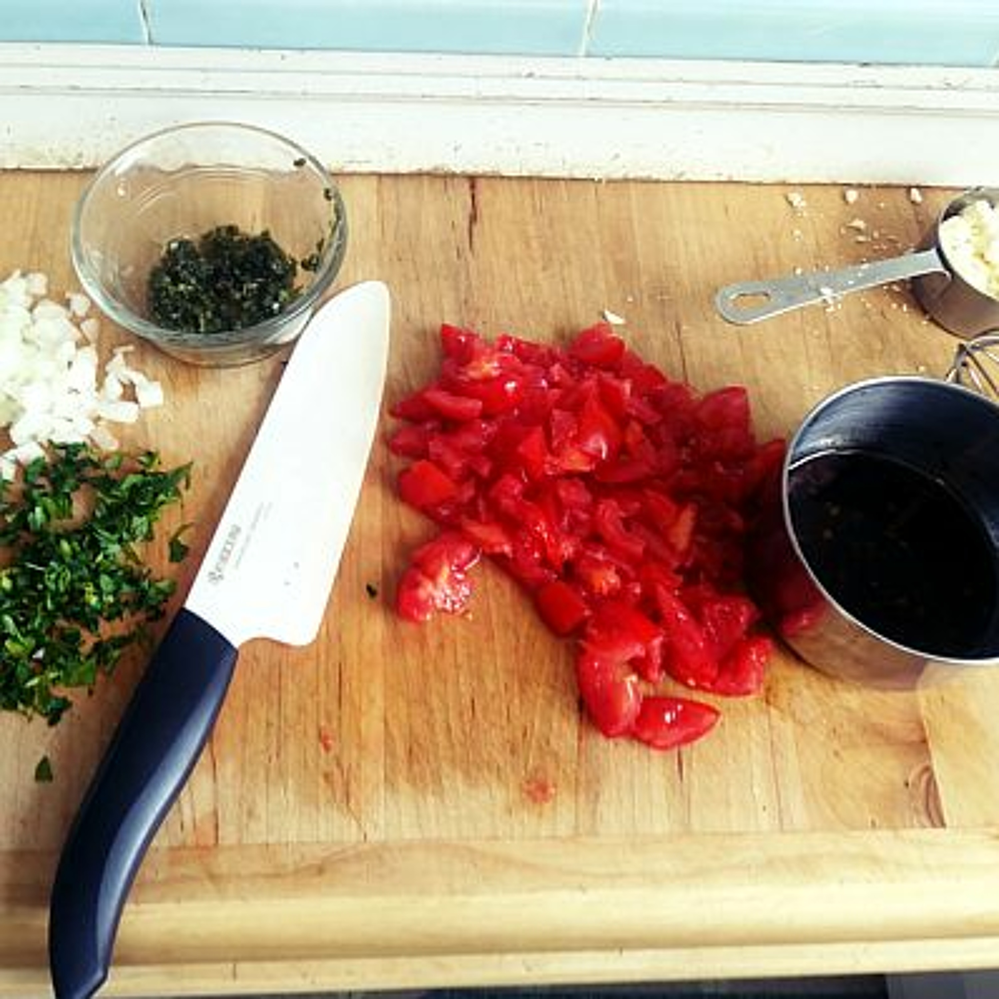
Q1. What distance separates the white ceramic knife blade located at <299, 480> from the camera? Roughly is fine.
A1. The white ceramic knife blade located at <299, 480> sits about 0.73m away.

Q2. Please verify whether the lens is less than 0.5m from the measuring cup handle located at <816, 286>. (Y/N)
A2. N.

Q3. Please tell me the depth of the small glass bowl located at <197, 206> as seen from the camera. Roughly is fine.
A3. Looks like 0.79m.

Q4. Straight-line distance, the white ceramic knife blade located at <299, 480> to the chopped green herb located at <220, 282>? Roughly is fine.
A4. Close to 0.09m.

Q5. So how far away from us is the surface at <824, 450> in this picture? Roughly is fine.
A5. About 0.72m.

